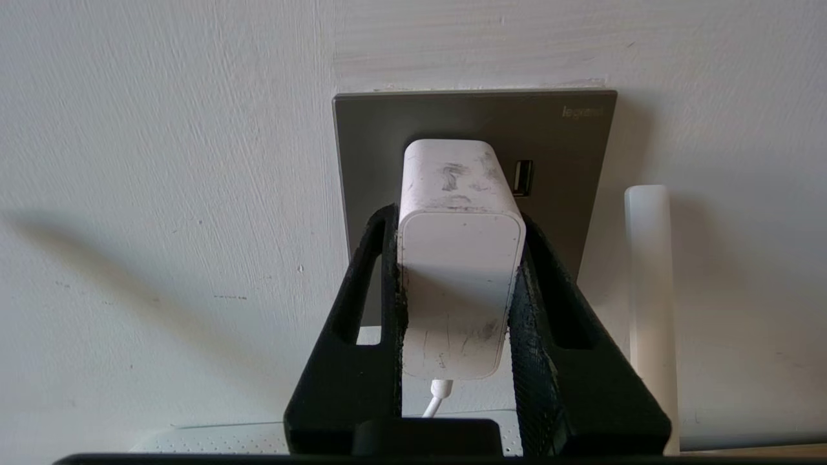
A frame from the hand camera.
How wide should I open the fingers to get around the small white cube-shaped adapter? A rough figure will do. Somewhere near 30 mm.
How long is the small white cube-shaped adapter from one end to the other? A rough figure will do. Probably 71 mm.
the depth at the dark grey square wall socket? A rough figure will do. The dark grey square wall socket sits about 129 mm away.
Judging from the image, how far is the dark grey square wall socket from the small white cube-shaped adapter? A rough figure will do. Around 50 mm.
